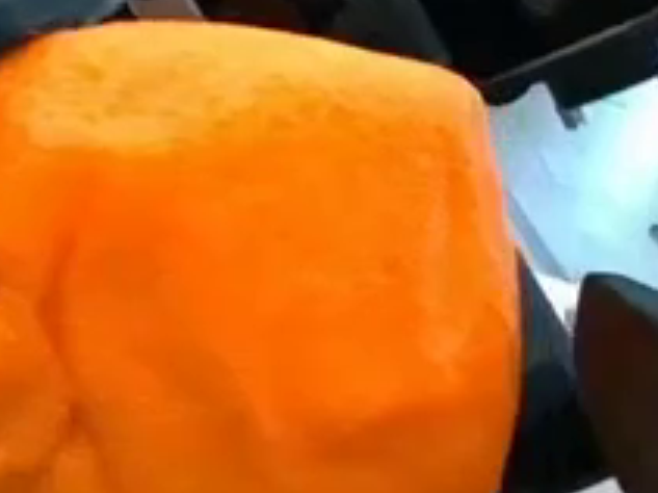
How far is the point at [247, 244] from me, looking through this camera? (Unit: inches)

That's 3.4 in.

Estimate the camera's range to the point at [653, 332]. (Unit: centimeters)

The depth is 10.2 cm.

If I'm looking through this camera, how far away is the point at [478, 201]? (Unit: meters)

Estimated at 0.093 m.

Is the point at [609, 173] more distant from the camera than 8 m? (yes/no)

no

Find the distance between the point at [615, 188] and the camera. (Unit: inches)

I'd say 162.4 in.

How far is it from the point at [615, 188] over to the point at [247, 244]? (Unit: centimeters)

I'd say 418.7 cm.

